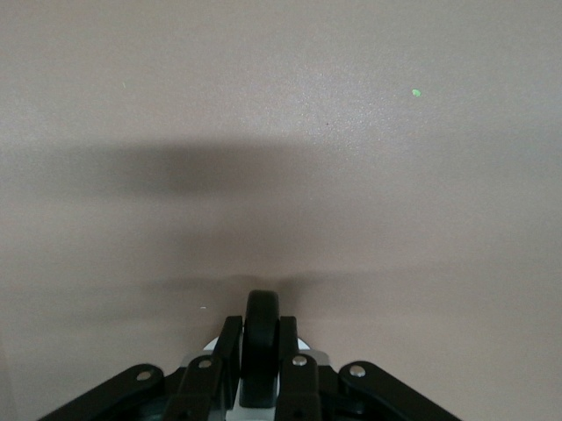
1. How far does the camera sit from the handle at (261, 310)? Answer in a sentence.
The handle at (261, 310) is at a depth of 15.2 cm.
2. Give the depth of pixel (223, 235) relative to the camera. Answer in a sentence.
Relative to the camera, pixel (223, 235) sits at a depth of 20.2 cm.
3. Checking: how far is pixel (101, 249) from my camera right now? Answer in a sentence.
Pixel (101, 249) has a depth from the camera of 20.2 cm.
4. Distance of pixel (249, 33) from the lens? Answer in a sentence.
Pixel (249, 33) lies at roughly 17.9 cm from the camera.
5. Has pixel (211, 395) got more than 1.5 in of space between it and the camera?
yep
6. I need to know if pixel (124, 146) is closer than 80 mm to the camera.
nope
